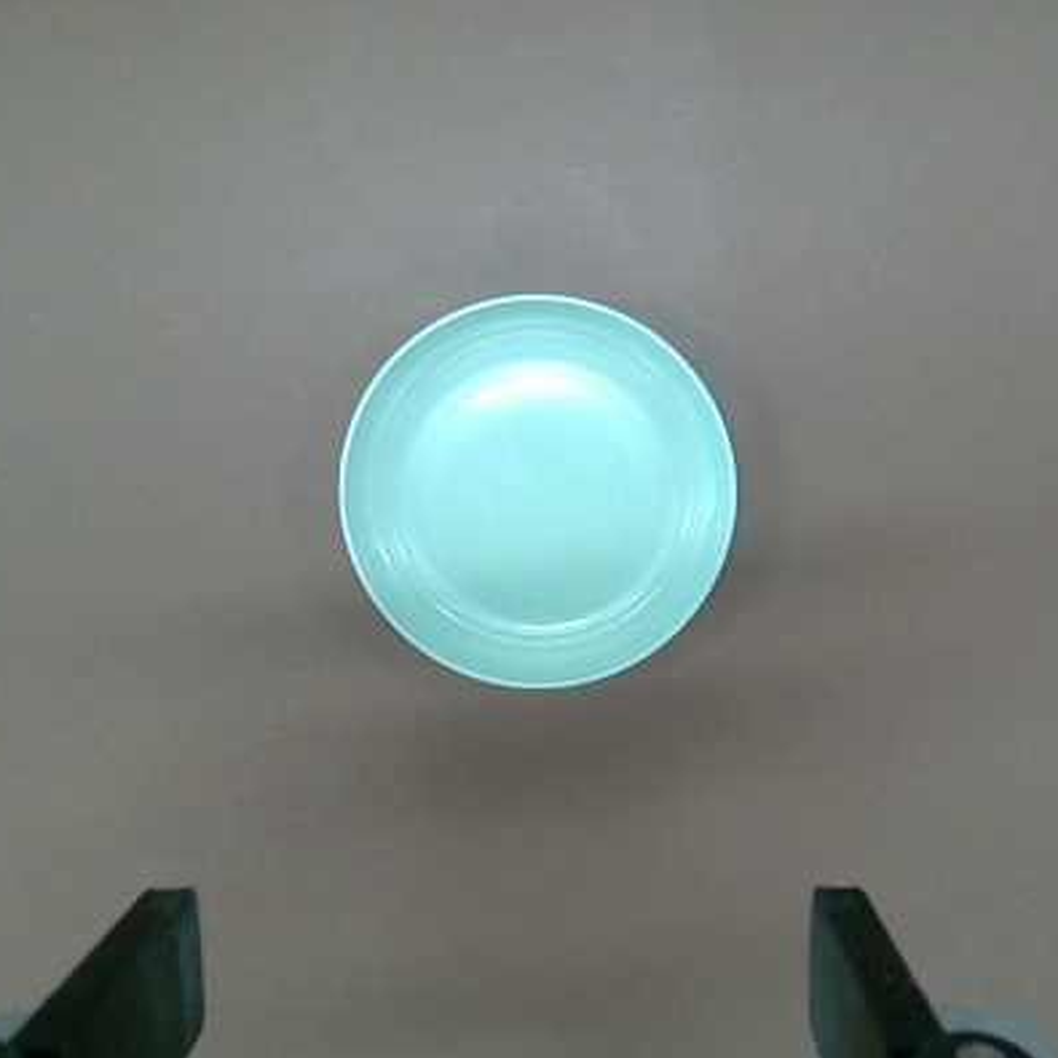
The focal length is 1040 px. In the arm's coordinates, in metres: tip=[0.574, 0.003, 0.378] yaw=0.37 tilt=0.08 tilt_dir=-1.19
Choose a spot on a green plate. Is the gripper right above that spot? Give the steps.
Green plate: at (539, 478)
Going straight down, the gripper lands at: (552, 520)
Offset right in the picture ≈ -0.007 m
Offset up in the picture ≈ 0.022 m
Picture right, in the arm's axes = (cos(yaw), sin(yaw)) = (cos(0.37), sin(0.37)) = (0.932, 0.362)
Picture up, in the arm's axes = (-sin(yaw), cos(yaw)) = (-0.362, 0.932)
Move = offset right × picture right + offset up × picture up = -0.007 × (0.932, 0.362) + 0.022 × (-0.362, 0.932) = (-0.014, 0.018) m
Target = tip + move = (0.574, 0.003) + (-0.014, 0.018) = (0.560, 0.021) m
Distance to move = √((-0.014)² + 0.018²) = 0.023 m
Lined up (within 0.02 m)? 0.023 ≥ 0.02, so no
